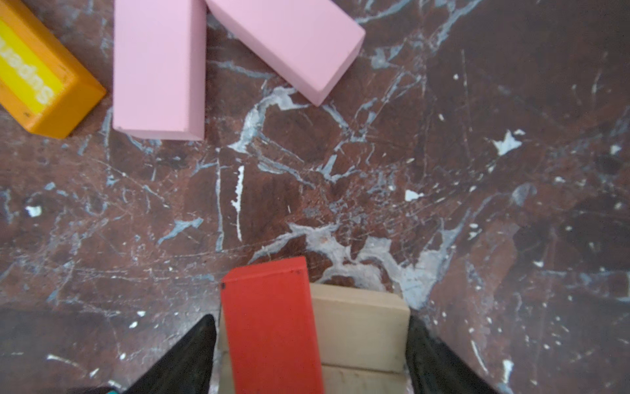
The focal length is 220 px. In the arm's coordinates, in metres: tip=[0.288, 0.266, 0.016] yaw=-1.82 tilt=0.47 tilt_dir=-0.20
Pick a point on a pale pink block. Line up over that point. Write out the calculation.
Pale pink block: at (158, 28)
Spot straight below the gripper: (305, 325)
Error right in the picture ≈ -0.054 m
Error up in the picture ≈ 0.112 m
Picture right, in the arm's axes = (cos(yaw), sin(yaw)) = (cos(-1.82), sin(-1.82)) = (-0.247, -0.969)
Picture up, in the arm's axes = (-sin(yaw), cos(yaw)) = (0.969, -0.247)
Move = error right · picture right + error up · picture up = -0.054 · (-0.247, -0.969) + 0.112 · (0.969, -0.247) = (0.122, 0.025) m
Goal = tip + move = (0.288, 0.266) + (0.122, 0.025) = (0.410, 0.291) m
Length of the move = √(0.122² + 0.025²) = 0.125 m
Lined up before the move (within 0.02 m)? 0.125 ≥ 0.02, so no
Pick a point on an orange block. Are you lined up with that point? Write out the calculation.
Orange block: at (51, 92)
Spot straight below the gripper: (305, 325)
Error right in the picture ≈ -0.096 m
Error up in the picture ≈ 0.089 m
Picture right, in the arm's axes = (cos(yaw), sin(yaw)) = (cos(-1.82), sin(-1.82)) = (-0.247, -0.969)
Picture up, in the arm's axes = (-sin(yaw), cos(yaw)) = (0.969, -0.247)
Move = error right · picture right + error up · picture up = -0.096 · (-0.247, -0.969) + 0.089 · (0.969, -0.247) = (0.110, 0.071) m
Goal = tip + move = (0.288, 0.266) + (0.110, 0.071) = (0.398, 0.337) m
Length of the move = √(0.110² + 0.071²) = 0.131 m
Lined up (within 0.02 m)? 0.131 ≥ 0.02, so no
